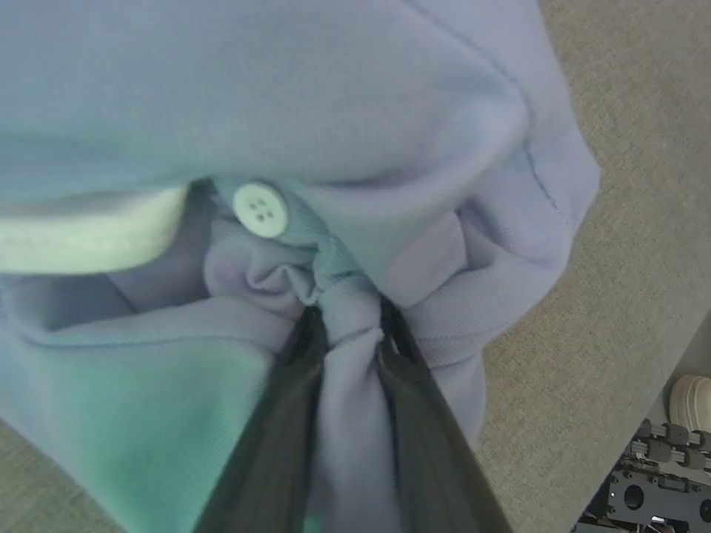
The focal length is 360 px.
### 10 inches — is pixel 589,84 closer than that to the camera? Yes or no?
yes

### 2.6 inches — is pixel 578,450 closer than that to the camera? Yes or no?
no

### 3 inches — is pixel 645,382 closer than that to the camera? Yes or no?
no

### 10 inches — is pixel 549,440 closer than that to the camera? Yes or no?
yes

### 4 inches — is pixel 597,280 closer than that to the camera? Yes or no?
no

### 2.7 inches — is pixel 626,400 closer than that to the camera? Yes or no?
no

